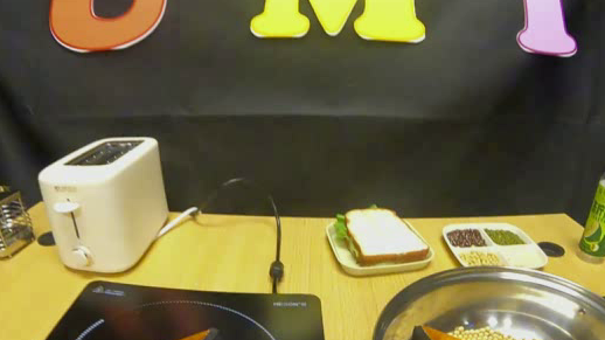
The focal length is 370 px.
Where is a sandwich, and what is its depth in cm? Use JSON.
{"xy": [379, 236], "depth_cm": 51.6}
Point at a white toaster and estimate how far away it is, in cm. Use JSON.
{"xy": [103, 184], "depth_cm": 38.9}
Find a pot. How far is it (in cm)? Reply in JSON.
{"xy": [523, 303], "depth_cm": 34.2}
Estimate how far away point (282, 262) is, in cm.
50.5
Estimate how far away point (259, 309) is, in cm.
34.4
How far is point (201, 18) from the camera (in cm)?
62.8
